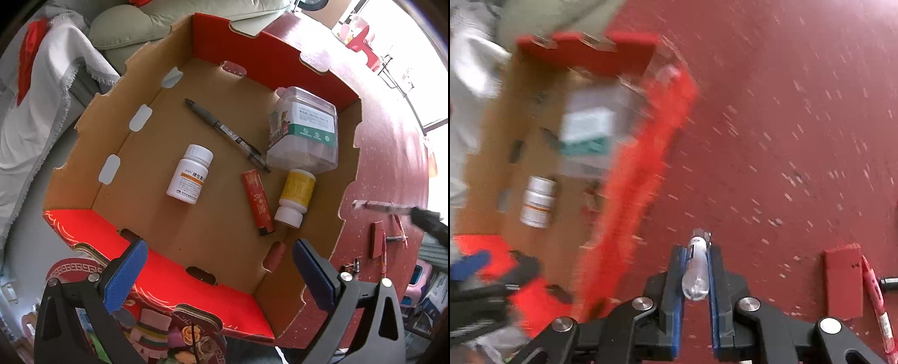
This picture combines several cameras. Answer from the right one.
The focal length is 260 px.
Input: From where the camera is, is the red block near (844, 285) the more distant one compared to the bench near (821, 87)?
Output: No
Input: Checking: how far is the surface at (635, 0) from my camera right now?
Output: 0.306 m
Input: Hey, which is nearer the camera, the surface at (814, 144) or the surface at (804, 329)?
Output: The surface at (804, 329)
Input: Tell me how far into the scene the red pen near (880, 309) sits, measured from the camera.
Output: 0.155 m
